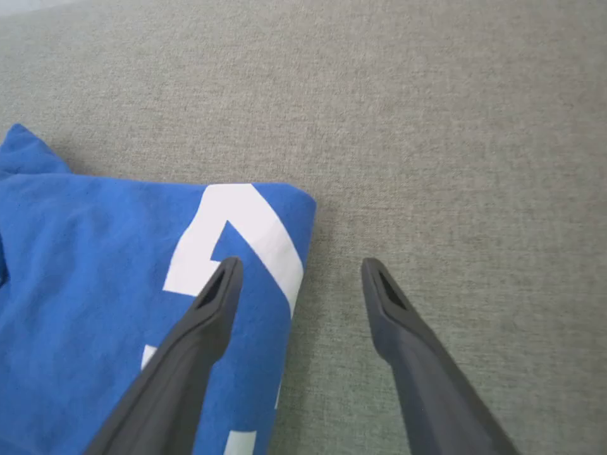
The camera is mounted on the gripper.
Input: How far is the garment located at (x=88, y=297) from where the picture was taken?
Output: 0.130 meters
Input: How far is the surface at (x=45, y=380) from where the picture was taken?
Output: 0.122 meters
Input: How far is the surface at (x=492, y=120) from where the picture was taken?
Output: 0.174 meters
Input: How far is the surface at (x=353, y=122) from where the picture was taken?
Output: 0.187 meters
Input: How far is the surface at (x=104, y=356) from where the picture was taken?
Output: 0.122 meters
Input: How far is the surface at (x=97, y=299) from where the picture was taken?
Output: 0.129 meters
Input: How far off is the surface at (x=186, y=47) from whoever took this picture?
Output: 0.251 meters
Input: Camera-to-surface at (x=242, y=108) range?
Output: 0.207 meters
